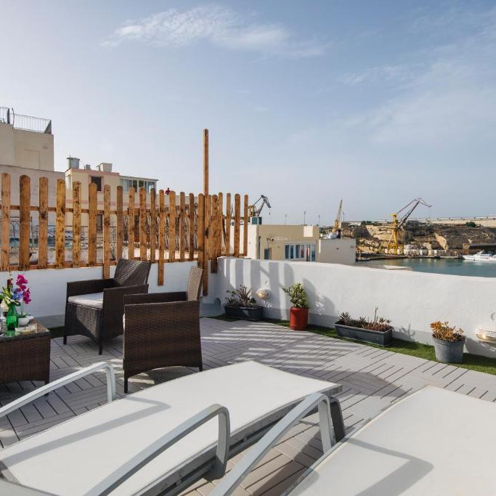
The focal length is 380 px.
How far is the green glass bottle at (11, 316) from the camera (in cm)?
338.9
